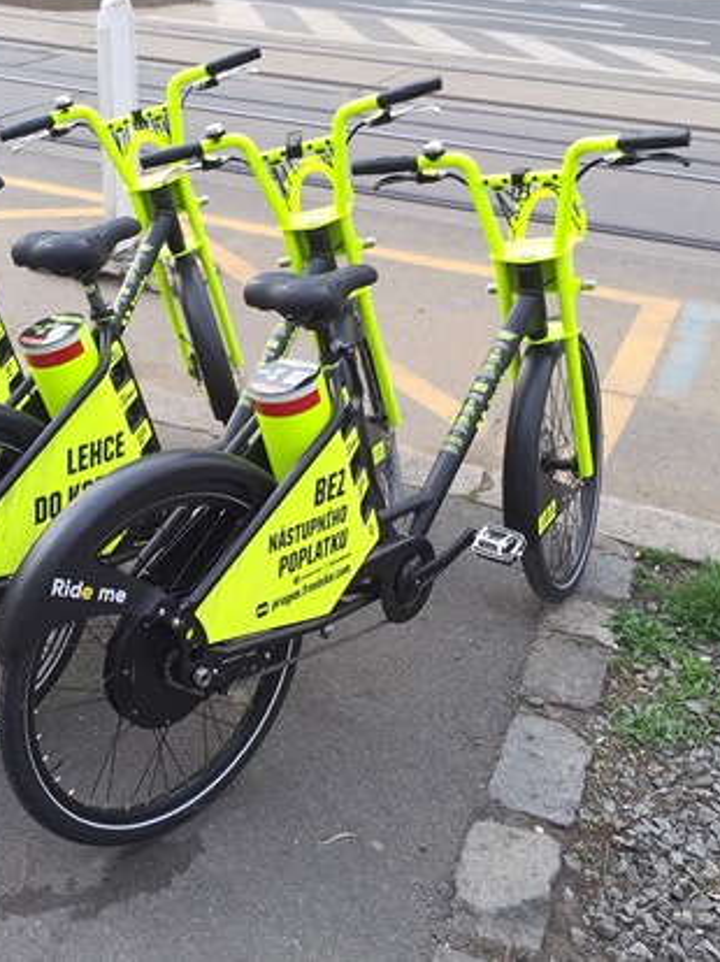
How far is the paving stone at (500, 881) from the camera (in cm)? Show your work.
Endpoints: (520, 827), (492, 946)
Physical size ≈ 27.2 cm
Apparent size = √((520 − 492)² + (946 − 827)²) = 122 px
Focal length ≈ 1160 px
Distance from the camera = focal length × physical size / apparent size = 1160 × 27.2 / 122 = 258.6 cm
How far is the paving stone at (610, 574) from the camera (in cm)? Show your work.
Endpoints: (618, 544), (601, 599)
Physical size ≈ 18.9 cm
Apparent size = √((618 − 601)² + (599 − 544)²) = 58 px
Distance from the camera = focal length × physical size / apparent size = 1160 × 18.9 / 58 = 378.0 cm
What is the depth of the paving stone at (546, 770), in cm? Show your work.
Endpoints: (558, 723), (527, 815)
Physical size ≈ 24.6 cm
Apparent size = √((558 − 527)² + (815 − 723)²) = 97 px
Distance from the camera = focal length × physical size / apparent size = 1160 × 24.6 / 97 = 294.2 cm
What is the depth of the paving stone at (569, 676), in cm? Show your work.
Endpoints: (525, 664), (604, 681)
Physical size ≈ 23.1 cm
Apparent size = √((604 − 525)² + (681 − 664)²) = 81 px
Distance from the camera = focal length × physical size / apparent size = 1160 × 23.1 / 81 = 330.8 cm
